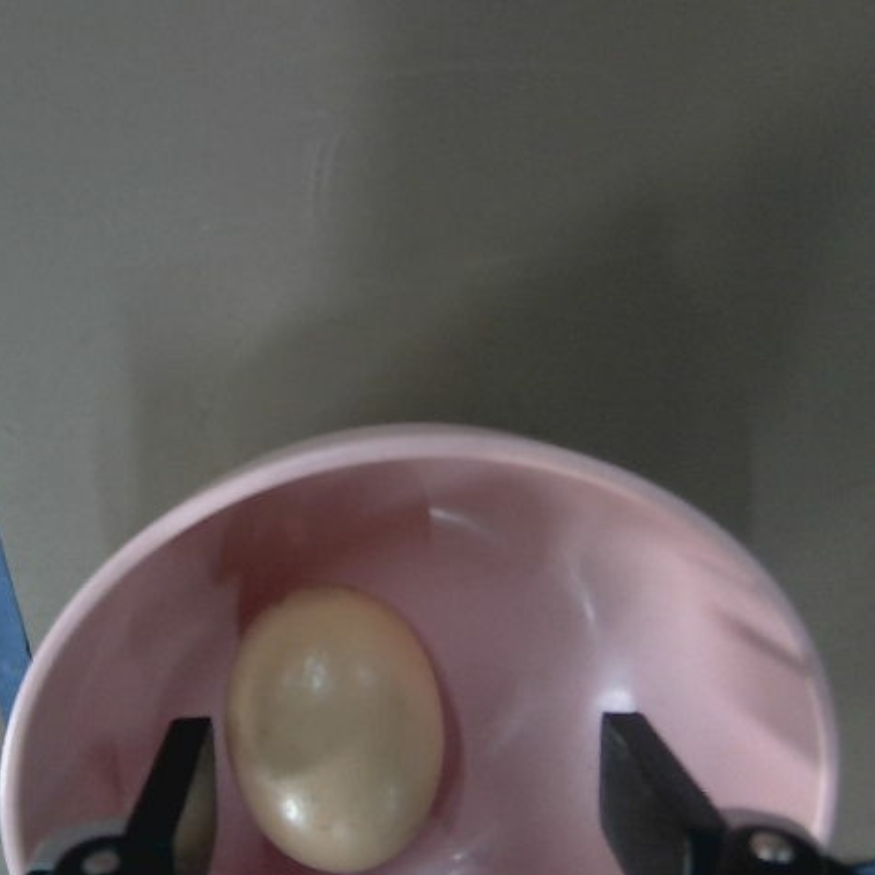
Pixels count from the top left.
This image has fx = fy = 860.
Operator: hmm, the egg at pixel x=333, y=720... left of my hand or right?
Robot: left
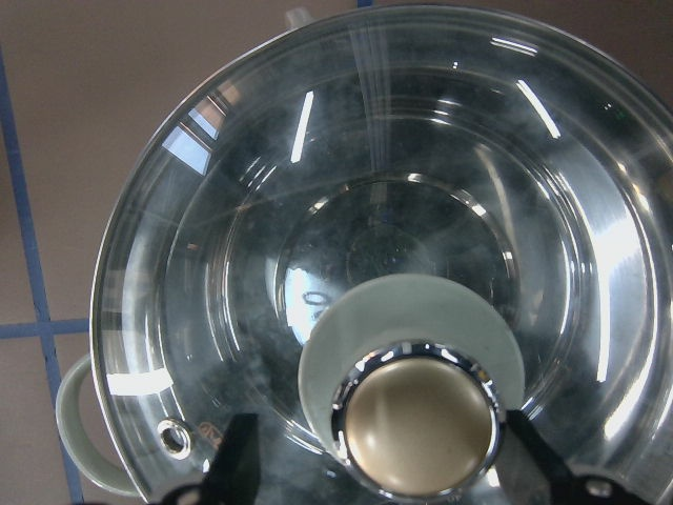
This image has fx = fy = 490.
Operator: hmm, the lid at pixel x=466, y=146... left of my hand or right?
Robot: right
